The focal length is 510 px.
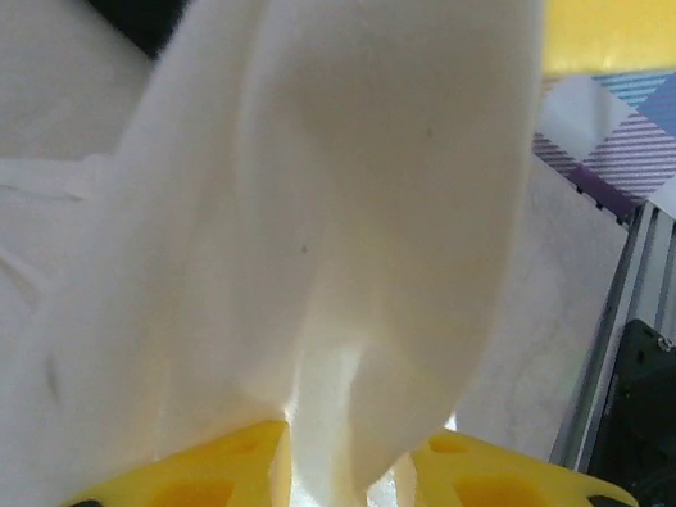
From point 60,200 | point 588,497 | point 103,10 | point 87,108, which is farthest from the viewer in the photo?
point 103,10

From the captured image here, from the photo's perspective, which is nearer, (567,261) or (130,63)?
(130,63)

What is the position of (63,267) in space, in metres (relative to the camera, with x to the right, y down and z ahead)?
(-0.171, 0.009, 0.312)

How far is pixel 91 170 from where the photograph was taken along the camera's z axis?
1.177ft

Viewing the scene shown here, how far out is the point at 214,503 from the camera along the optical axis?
0.238ft

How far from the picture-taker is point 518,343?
41.1 centimetres

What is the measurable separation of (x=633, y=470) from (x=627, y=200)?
37.2 centimetres

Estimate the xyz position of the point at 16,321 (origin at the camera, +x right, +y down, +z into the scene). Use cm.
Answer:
(-18.4, 3.9, 28.5)

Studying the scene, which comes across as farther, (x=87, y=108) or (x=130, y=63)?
(x=130, y=63)

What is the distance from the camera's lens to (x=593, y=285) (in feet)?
1.600

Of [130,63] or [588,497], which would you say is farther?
[130,63]

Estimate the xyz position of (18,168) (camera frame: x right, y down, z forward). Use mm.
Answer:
(-216, -57, 339)

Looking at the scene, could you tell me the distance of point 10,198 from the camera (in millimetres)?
325

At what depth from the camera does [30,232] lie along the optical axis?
1.041ft

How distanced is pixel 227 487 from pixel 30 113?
389 mm

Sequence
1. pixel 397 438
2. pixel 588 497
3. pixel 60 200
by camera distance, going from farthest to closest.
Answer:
pixel 60 200 > pixel 397 438 > pixel 588 497

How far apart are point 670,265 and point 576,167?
0.164m

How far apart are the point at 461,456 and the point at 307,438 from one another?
0.033 meters

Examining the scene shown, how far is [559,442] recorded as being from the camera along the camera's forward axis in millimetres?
372

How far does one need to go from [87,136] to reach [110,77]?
0.070m

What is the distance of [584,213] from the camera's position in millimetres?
549

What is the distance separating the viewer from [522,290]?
17.62 inches

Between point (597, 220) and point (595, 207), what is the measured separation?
2.3cm
